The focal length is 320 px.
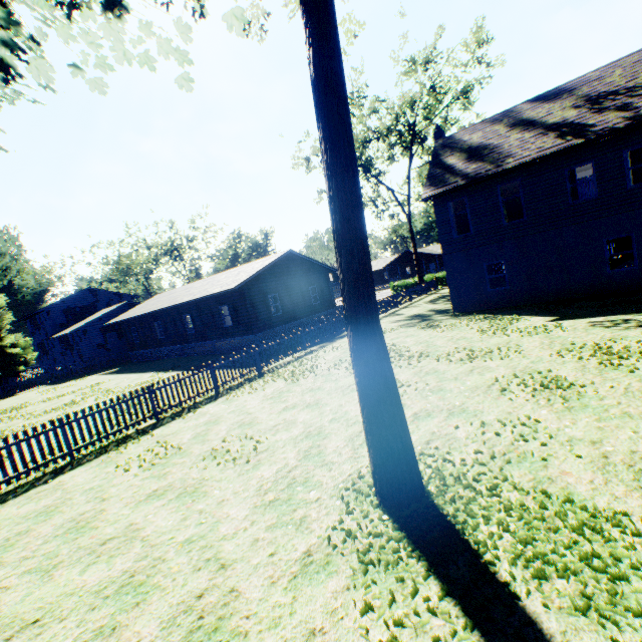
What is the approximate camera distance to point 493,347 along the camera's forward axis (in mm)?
10812

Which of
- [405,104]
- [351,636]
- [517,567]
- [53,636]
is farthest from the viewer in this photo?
[405,104]

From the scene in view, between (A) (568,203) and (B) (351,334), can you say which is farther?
(A) (568,203)

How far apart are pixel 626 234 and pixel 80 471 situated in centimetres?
2199

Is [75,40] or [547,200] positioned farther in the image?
[547,200]

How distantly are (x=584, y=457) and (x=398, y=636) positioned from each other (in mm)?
3654

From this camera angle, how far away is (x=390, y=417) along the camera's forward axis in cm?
430

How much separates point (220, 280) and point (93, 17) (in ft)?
62.8

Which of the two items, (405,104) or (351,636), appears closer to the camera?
(351,636)

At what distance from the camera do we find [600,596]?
9.38 ft

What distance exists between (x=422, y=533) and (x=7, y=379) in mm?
41851

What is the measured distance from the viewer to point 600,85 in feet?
52.9

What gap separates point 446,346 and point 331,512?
9048mm

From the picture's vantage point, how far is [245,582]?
3838 mm

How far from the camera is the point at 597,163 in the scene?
1430cm

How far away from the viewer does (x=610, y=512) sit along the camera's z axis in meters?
3.67

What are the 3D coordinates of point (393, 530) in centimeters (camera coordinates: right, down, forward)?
(92, 265, 407)

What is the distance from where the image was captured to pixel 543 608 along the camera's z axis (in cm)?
287

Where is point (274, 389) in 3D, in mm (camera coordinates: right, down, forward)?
(-1701, 2505, 11703)

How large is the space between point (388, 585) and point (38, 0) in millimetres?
12699

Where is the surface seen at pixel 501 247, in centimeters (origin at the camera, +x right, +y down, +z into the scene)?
(958, -392, 1708)

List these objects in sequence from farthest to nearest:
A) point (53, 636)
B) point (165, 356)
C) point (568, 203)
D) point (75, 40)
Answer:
point (165, 356), point (568, 203), point (75, 40), point (53, 636)

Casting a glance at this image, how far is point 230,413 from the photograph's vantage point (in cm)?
1013
